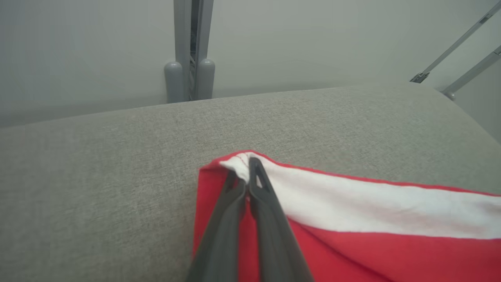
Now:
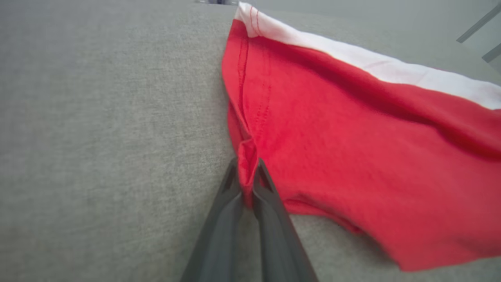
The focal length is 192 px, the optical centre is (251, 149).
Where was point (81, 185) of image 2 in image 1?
out of view
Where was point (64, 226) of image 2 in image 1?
out of view
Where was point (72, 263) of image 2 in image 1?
out of view
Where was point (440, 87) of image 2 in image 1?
[415, 219]
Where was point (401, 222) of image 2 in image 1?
out of view
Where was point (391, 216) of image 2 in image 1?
out of view
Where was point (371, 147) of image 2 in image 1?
out of view
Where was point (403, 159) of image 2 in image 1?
out of view
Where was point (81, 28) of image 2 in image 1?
out of view
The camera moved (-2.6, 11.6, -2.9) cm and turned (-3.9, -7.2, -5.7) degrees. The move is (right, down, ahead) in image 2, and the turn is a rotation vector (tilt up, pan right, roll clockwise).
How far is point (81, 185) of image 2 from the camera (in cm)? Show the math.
Same point in image 1: out of view, so can't triangulate
Depth ~ 8.2 cm
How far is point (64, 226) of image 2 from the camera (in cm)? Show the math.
Same point in image 1: out of view, so can't triangulate
Depth ~ 7.3 cm
